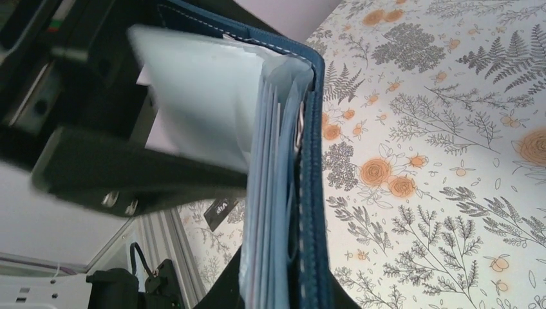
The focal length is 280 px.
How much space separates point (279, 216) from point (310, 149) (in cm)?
2.0

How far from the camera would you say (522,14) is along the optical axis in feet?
1.172

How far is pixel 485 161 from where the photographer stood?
0.302m

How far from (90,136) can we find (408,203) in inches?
13.04

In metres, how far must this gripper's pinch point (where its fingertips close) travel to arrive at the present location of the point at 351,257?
0.274

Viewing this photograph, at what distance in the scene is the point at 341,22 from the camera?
1.884 ft

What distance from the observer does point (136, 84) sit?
0.146m

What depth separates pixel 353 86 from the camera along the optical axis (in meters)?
0.470

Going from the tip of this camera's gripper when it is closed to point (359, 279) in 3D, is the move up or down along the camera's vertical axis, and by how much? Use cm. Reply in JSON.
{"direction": "down", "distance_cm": 10.9}

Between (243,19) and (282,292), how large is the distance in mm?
119

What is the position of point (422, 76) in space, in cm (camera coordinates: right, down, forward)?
(21.6, -11.7, 40.0)

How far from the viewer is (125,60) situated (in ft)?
0.444

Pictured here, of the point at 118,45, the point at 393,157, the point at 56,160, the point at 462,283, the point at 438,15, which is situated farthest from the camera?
the point at 438,15

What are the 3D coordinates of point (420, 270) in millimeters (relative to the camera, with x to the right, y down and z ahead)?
(154, 120, 290)

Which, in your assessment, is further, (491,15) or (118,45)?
(491,15)

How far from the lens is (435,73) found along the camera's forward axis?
39.0cm

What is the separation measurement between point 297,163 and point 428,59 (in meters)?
0.427

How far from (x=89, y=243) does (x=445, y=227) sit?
2.469 feet

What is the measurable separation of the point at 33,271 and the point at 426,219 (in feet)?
2.606

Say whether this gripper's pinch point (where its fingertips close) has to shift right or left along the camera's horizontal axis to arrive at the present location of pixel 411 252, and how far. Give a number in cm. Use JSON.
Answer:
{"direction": "right", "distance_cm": 15.0}

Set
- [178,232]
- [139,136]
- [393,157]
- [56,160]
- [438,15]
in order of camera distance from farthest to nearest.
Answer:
[178,232]
[438,15]
[393,157]
[139,136]
[56,160]

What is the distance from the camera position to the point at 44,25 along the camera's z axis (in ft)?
0.327

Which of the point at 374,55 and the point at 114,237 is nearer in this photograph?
the point at 374,55

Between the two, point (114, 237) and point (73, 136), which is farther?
point (114, 237)

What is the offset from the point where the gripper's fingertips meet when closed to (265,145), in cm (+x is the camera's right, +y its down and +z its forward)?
(-0.4, -3.7, -1.9)

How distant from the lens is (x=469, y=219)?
285mm

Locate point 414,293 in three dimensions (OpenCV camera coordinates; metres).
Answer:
(0.145, 0.141, 0.283)
